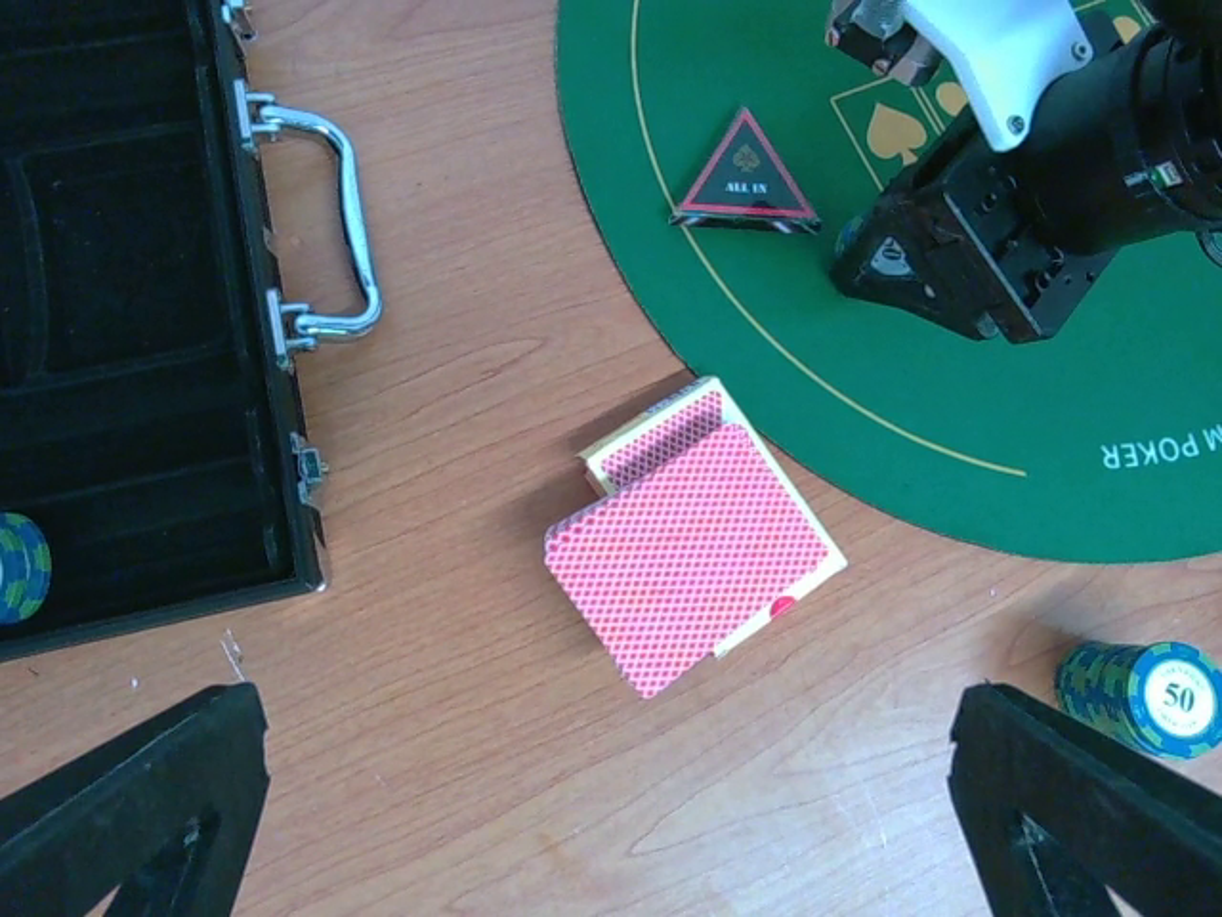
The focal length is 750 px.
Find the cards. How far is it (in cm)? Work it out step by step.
Pixel: (697, 535)
Edge pixels: (577, 607), (778, 465)
Size in pixels = sqrt((778 - 577)^2 + (607 - 465)^2) = 246 px
Real size ≈ 9.3 cm
Distance = focal length * real size / size in pixels = 750 * 9.3 / 246 = 28.4 cm
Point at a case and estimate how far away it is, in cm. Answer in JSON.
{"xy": [134, 344], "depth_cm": 29.5}
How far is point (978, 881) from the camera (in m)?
0.291
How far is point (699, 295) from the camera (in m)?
0.330
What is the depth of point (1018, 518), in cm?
32.2
